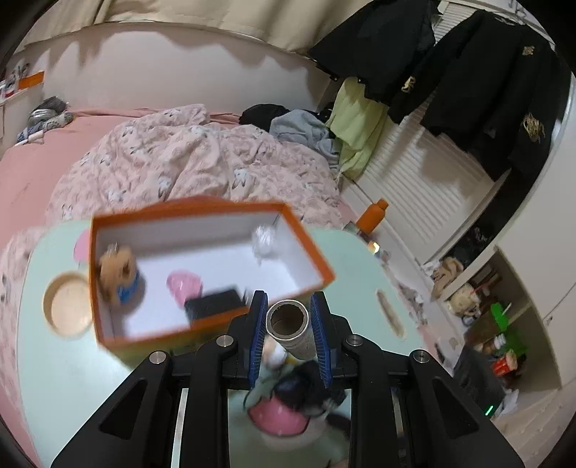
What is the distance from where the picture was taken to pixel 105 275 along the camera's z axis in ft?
0.49

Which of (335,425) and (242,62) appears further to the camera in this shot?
(242,62)

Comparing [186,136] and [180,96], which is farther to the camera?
[180,96]

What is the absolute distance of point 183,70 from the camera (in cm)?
88.0

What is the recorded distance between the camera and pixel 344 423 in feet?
0.61

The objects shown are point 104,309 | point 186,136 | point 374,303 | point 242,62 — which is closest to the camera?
point 104,309

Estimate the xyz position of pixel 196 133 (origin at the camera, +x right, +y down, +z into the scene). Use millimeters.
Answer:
(-264, -293, 562)

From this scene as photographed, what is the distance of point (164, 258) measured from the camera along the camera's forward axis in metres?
0.24

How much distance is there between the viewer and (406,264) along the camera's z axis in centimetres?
83.7

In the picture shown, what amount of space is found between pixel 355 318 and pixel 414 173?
30.44 inches

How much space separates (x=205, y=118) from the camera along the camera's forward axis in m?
0.96

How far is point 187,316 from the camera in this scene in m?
0.21

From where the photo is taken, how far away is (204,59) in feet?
2.89

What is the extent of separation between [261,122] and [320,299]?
1236 mm

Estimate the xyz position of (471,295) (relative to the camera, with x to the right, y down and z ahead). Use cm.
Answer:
(68.8, 22.2, 59.7)

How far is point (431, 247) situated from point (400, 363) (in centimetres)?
86.6

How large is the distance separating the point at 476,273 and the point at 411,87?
0.74m

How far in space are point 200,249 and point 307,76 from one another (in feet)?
4.52

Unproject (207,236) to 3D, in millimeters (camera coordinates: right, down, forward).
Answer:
(-105, 2, 280)

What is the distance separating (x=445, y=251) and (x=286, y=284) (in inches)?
29.43

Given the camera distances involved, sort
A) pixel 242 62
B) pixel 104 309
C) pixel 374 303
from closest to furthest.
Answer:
pixel 104 309
pixel 374 303
pixel 242 62

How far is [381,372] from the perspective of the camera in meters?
0.06
